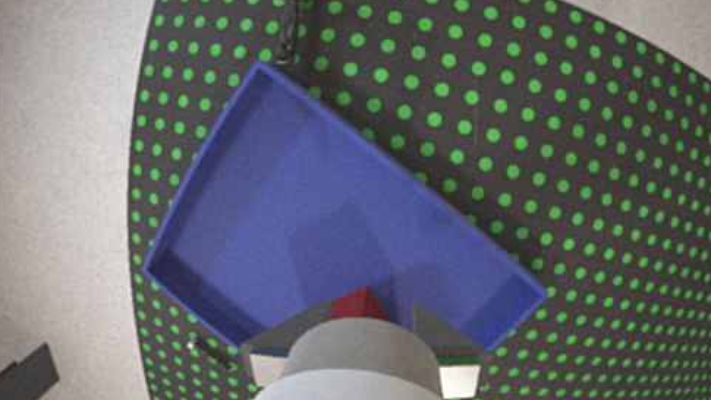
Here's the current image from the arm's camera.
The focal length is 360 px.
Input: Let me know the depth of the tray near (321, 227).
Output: 23.3 centimetres
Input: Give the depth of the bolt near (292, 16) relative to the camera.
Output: 19.3 centimetres
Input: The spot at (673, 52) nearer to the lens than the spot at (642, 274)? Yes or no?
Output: no
